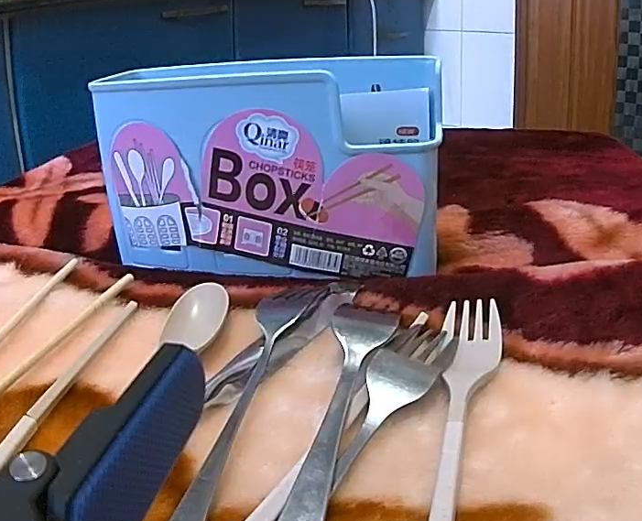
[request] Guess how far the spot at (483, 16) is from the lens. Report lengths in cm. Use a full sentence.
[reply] The depth of the spot at (483, 16) is 145.2 cm.
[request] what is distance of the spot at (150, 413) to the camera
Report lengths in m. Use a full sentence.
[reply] Along the camera's viewing axis, the spot at (150, 413) is 0.094 m out.
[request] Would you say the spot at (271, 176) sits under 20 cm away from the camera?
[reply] no
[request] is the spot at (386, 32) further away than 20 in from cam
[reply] yes
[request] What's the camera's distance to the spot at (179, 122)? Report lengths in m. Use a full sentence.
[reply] The spot at (179, 122) lies at roughly 0.272 m from the camera.
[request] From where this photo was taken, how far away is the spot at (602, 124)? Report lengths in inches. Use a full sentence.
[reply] The z-distance from the camera to the spot at (602, 124) is 51.3 in.
